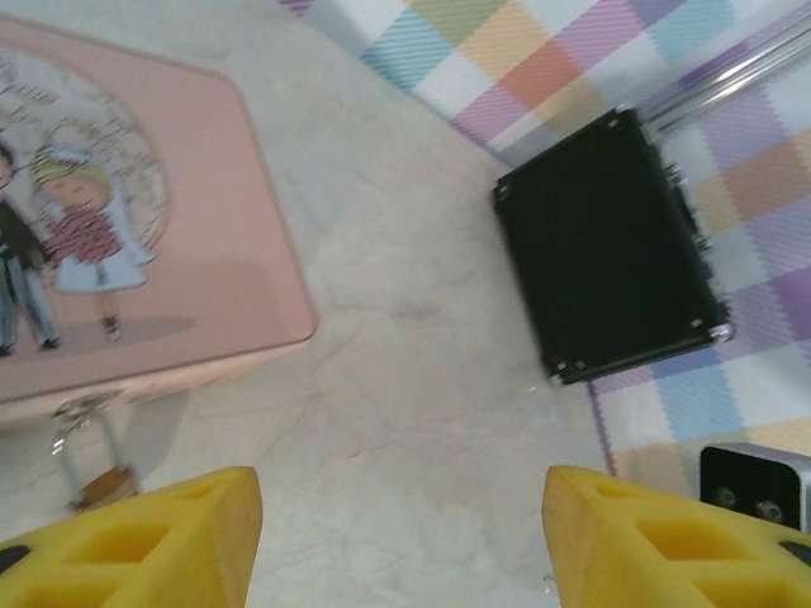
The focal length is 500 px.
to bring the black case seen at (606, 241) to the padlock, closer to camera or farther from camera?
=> closer
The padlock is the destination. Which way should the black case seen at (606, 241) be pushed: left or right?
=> left
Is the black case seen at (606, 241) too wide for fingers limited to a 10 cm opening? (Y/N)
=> Y
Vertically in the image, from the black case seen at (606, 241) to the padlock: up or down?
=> down
